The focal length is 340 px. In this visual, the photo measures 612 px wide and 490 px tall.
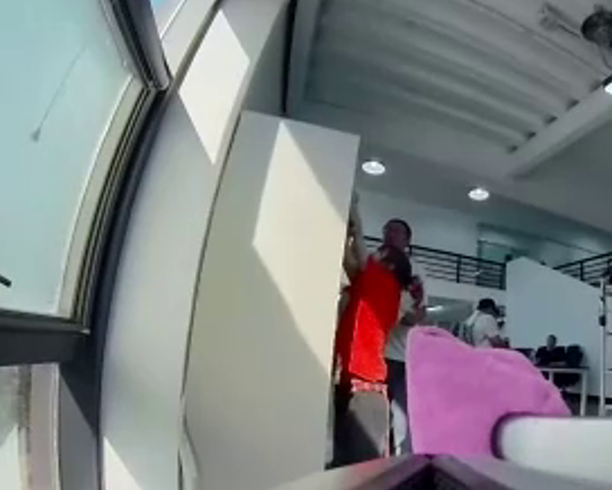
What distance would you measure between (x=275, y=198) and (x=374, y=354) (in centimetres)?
68.2

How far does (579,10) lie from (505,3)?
1.345 feet

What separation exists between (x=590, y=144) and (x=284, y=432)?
2.840 m

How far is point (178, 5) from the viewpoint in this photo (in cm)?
125.5

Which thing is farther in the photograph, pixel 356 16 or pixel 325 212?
pixel 356 16

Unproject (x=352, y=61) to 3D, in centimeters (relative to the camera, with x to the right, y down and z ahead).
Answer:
(25.1, -125.2, 219.7)

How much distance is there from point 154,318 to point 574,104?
107.47 inches

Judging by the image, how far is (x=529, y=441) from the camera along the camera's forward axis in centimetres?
10.8

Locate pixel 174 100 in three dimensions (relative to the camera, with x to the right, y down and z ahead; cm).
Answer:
(-47.3, -49.9, 118.7)

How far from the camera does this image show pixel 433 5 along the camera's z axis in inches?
63.52

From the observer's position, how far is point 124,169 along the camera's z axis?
1046 millimetres

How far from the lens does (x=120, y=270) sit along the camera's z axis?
3.335 feet

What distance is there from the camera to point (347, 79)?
2373mm

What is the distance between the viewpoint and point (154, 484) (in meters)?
0.848

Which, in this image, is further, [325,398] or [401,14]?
[401,14]

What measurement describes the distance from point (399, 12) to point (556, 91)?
119.5cm

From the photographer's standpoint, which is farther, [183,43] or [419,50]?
[419,50]

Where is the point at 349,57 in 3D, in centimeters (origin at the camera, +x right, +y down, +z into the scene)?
(23.1, -126.8, 216.9)

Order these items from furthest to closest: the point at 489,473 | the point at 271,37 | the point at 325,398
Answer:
the point at 271,37 > the point at 325,398 > the point at 489,473

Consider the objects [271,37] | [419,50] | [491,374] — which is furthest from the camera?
[419,50]

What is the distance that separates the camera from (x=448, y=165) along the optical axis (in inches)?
101.24

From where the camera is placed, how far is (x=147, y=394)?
0.922 metres

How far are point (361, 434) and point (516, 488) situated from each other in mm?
1266
